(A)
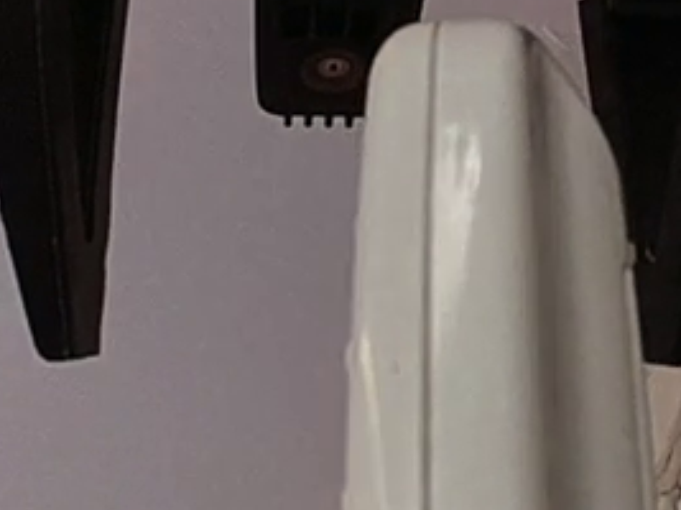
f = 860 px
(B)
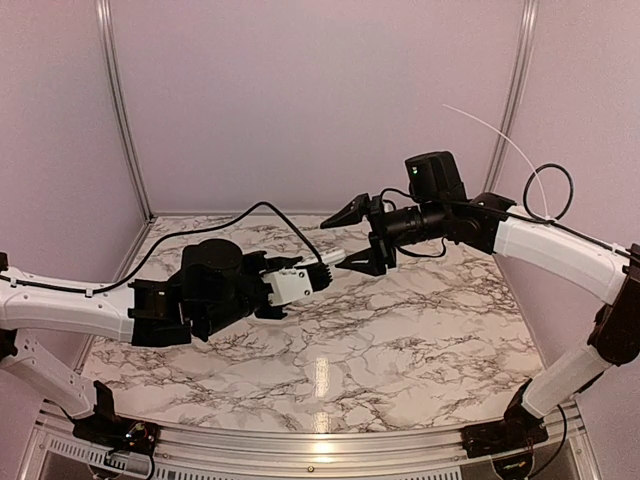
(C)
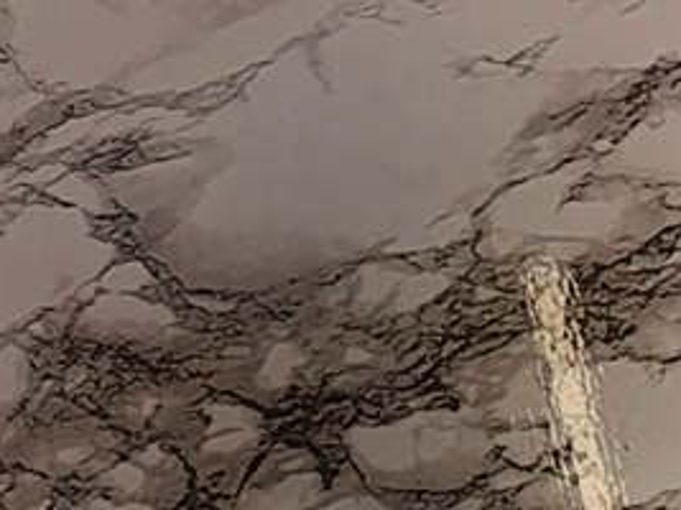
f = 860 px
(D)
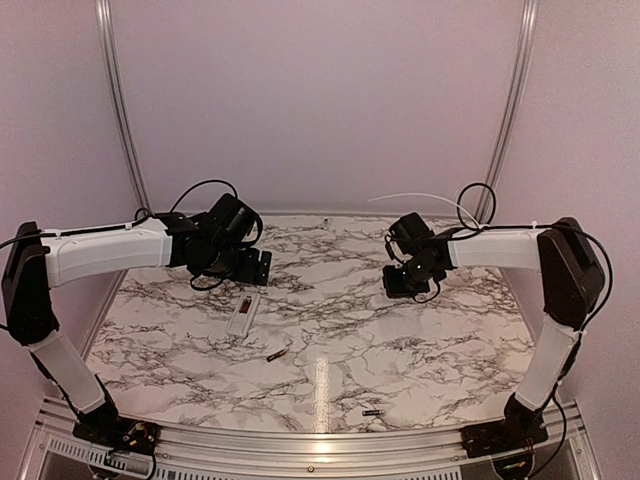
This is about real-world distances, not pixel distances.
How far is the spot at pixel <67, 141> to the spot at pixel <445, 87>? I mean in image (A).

Just about 5 centimetres.

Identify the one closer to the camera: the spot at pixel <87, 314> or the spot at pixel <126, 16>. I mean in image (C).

The spot at pixel <87, 314>, I think.

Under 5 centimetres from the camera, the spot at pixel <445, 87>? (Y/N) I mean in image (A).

N

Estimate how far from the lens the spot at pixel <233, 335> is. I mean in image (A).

It's 64 centimetres away.

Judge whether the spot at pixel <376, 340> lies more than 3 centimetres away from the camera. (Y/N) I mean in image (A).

Y

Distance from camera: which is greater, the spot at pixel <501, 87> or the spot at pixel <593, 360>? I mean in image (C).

My answer is the spot at pixel <501, 87>.

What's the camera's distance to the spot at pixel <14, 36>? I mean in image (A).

It's roughly 8 centimetres from the lens.

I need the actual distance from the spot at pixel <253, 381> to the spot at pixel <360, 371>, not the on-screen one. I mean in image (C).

Around 3 centimetres.

